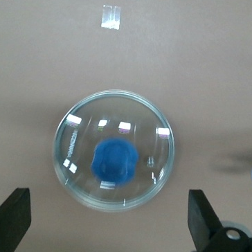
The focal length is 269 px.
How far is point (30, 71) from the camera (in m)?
0.371
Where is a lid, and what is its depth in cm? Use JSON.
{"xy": [77, 159], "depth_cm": 38.4}
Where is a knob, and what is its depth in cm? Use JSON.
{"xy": [116, 162], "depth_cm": 33.2}
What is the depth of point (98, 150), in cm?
33.3
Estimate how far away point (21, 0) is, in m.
0.362
